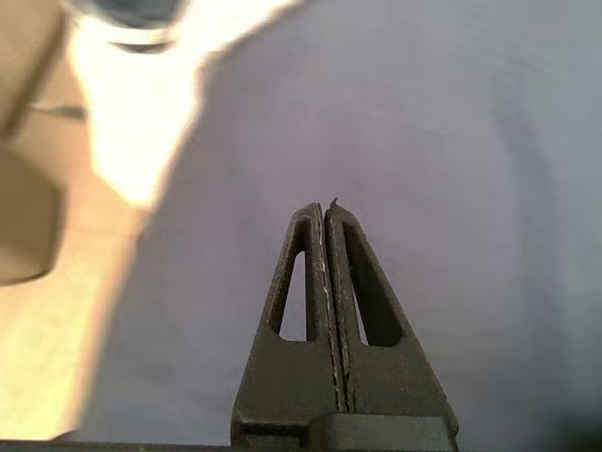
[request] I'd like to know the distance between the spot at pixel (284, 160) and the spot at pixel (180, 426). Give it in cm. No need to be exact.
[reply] Approx. 13 centimeters.
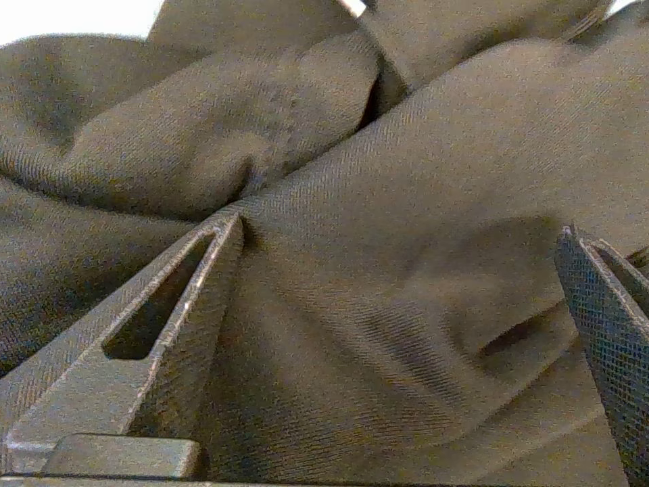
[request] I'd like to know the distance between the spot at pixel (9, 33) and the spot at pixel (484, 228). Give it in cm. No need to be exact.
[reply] Approx. 19 centimeters.
